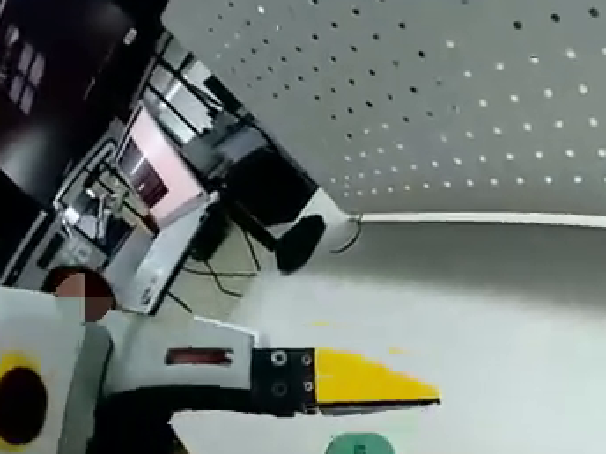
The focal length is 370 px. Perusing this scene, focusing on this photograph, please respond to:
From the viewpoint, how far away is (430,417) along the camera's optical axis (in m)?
0.236

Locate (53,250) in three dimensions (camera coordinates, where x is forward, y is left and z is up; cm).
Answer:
(490.3, 391.6, -13.0)

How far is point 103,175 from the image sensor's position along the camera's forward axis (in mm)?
4498

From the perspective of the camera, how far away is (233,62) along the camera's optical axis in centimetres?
37.8

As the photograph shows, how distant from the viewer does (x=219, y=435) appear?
0.393 metres

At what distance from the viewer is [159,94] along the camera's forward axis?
17.688 ft

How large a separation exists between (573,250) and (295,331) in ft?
1.033

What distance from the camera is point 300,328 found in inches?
16.88

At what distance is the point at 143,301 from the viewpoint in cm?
64.9

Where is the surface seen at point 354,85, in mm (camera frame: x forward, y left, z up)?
(312, -41, 127)

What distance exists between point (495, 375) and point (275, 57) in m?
0.336

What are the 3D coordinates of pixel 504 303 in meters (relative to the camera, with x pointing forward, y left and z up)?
(0.261, -0.160, -0.056)

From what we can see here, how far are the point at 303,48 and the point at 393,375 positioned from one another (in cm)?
28.6

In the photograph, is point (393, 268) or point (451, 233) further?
point (393, 268)

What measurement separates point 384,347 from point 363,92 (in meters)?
0.230

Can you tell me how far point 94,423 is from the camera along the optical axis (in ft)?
0.348

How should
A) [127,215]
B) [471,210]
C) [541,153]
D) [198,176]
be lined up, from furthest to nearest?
1. [127,215]
2. [198,176]
3. [471,210]
4. [541,153]

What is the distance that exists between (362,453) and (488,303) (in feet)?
0.679

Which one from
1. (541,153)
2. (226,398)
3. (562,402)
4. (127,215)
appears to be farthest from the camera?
(127,215)

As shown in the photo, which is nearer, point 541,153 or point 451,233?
point 541,153

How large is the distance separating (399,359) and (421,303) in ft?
0.194

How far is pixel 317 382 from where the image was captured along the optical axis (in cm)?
11.6

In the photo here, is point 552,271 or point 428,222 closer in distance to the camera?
point 552,271
